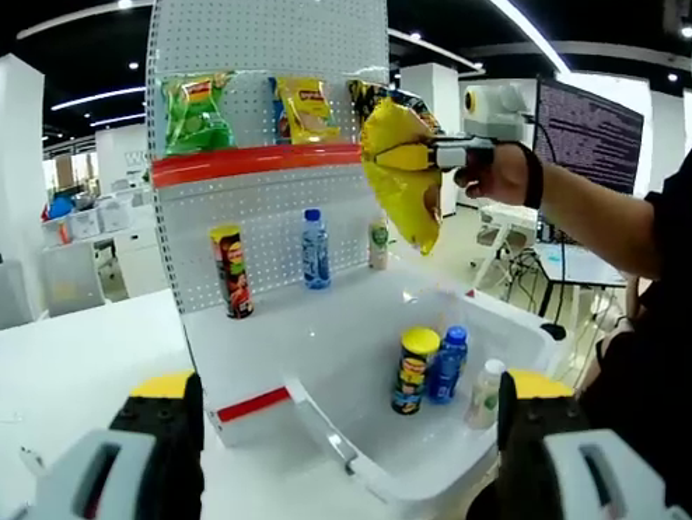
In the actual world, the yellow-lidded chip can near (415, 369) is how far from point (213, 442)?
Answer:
About 44.7 centimeters
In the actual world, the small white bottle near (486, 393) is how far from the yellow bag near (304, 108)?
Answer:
About 68.3 centimeters
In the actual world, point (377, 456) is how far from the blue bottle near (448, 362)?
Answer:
About 23.7 centimeters
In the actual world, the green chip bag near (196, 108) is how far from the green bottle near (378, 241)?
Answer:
About 62.2 centimeters
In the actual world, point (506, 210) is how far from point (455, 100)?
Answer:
About 308.6 centimeters
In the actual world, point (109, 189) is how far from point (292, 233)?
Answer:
About 640.8 centimeters
